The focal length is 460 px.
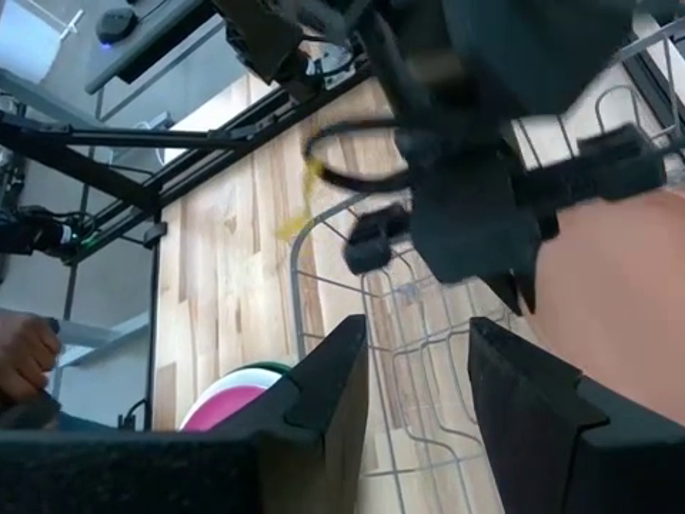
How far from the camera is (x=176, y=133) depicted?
2.398 feet

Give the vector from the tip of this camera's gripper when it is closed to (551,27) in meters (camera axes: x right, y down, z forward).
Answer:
(0.049, -0.093, 0.036)

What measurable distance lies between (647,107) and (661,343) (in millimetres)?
222

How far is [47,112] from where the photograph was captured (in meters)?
2.525

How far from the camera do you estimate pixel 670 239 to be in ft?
1.213

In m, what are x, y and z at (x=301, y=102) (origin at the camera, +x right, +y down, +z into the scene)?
(-0.060, -0.232, 0.698)

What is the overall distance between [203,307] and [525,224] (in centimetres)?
58.9

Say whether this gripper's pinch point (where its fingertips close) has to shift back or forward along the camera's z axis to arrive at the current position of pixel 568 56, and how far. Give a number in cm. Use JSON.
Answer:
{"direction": "forward", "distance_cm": 4.0}

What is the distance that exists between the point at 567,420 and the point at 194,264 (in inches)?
29.14

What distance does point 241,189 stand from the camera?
74.6cm

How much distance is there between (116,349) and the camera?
2.272 meters

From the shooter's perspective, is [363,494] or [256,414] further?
[363,494]

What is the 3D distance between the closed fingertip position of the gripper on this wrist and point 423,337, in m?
0.381

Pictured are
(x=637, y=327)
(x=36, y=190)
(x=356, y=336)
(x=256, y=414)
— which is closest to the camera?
(x=256, y=414)

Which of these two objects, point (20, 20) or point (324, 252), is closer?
point (324, 252)

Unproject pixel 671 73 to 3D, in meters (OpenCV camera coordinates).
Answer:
(0.302, -0.169, 0.401)

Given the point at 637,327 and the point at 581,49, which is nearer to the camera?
the point at 581,49

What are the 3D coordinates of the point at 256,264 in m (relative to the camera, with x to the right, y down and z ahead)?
(-0.121, 0.011, 0.667)

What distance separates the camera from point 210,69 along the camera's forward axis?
105.44 inches

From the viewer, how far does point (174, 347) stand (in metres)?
0.710

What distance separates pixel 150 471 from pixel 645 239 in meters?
0.444

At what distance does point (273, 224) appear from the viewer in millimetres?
675

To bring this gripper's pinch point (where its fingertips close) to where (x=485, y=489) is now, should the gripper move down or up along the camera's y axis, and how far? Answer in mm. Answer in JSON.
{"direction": "down", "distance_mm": 185}

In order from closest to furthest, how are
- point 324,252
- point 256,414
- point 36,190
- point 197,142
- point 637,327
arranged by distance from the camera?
point 256,414 → point 637,327 → point 324,252 → point 197,142 → point 36,190

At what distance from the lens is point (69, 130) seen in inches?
27.38

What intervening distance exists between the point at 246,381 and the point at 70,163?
1.569ft

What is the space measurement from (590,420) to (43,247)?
1.061 metres
